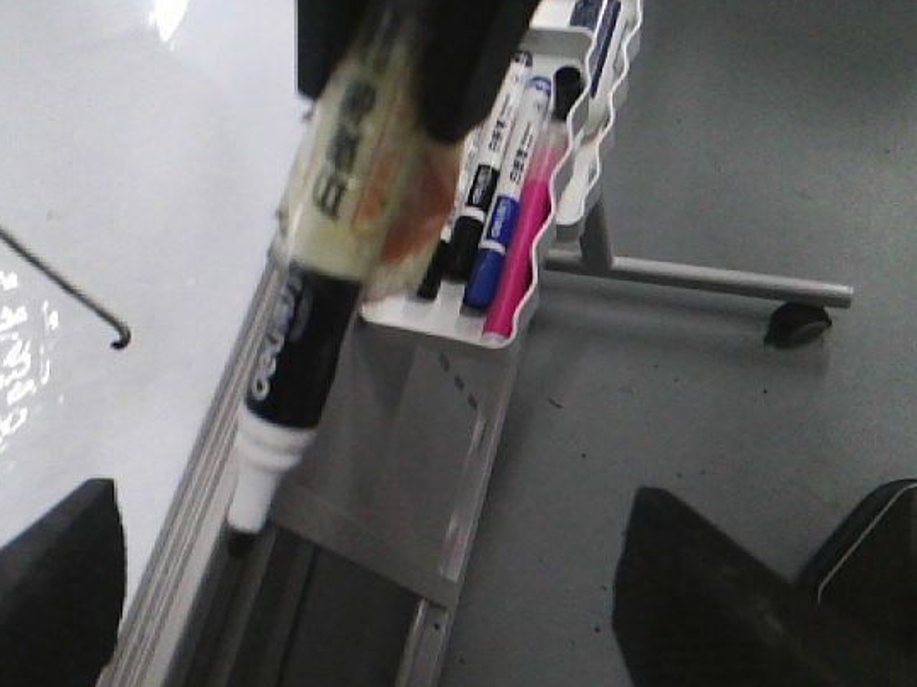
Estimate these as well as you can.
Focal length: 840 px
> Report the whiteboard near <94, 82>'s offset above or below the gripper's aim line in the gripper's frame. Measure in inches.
1.7 in up
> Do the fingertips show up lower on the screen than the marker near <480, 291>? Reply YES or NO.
YES
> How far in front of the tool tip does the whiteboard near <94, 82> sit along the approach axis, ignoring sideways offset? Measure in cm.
Approximately 17.9 cm
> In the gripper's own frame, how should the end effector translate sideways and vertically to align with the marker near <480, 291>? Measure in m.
0.060 m to the right, 0.073 m down
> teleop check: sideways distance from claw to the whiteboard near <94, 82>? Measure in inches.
3.4 in to the left
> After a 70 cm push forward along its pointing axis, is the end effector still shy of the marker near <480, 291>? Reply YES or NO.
NO
